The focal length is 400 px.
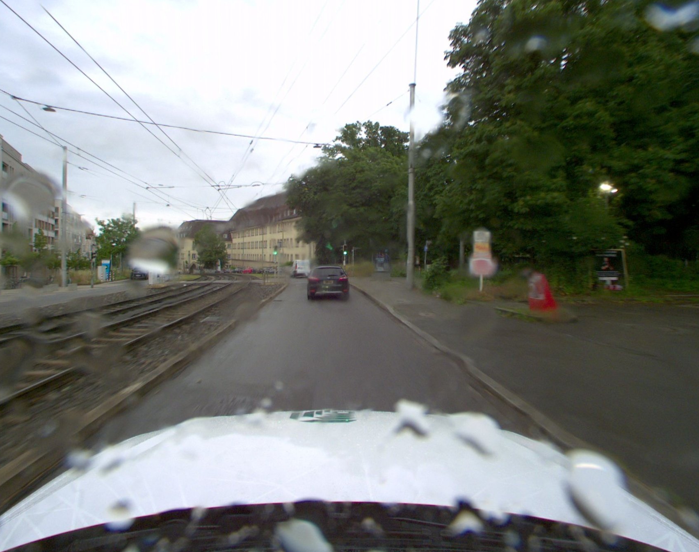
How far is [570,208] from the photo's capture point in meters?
14.3

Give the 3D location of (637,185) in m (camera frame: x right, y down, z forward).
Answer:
(9.85, -3.09, 14.49)

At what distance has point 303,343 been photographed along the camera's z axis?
7393mm

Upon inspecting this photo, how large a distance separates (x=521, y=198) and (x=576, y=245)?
7.86 ft

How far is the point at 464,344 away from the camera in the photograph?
282 inches

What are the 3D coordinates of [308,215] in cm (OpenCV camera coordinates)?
(-656, -930, 6059)

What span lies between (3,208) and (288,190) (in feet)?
138

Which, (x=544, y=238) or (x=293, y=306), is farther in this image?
(x=544, y=238)

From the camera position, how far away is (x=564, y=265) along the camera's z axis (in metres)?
14.7

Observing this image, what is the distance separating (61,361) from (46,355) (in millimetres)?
616

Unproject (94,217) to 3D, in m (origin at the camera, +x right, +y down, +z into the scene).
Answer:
(-32.47, -7.29, 47.76)

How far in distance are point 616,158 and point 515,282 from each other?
5.73 m

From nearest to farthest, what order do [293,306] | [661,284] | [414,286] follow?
[293,306] → [661,284] → [414,286]

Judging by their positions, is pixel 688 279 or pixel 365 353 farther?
pixel 688 279

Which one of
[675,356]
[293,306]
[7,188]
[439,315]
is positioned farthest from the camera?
[7,188]

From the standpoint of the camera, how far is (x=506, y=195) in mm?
14538

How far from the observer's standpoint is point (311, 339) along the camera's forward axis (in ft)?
25.7

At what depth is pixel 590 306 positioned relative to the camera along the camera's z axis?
12108 millimetres

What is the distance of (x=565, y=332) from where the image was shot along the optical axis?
8.41m

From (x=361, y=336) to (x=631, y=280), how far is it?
13.5 metres

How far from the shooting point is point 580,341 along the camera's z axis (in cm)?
742

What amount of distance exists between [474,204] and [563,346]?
8578 millimetres

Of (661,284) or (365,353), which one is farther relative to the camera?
(661,284)
